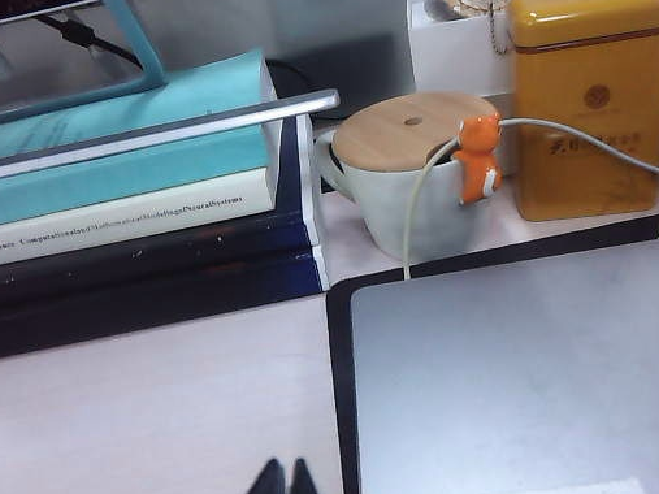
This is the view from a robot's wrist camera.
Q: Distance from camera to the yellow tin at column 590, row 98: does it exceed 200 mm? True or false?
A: True.
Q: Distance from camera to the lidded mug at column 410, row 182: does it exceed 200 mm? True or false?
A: True.
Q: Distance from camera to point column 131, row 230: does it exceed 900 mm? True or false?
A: False.
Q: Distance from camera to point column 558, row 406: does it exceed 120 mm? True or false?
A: True.
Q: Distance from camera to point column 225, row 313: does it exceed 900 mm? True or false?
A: False.
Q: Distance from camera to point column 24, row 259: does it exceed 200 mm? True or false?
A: True.
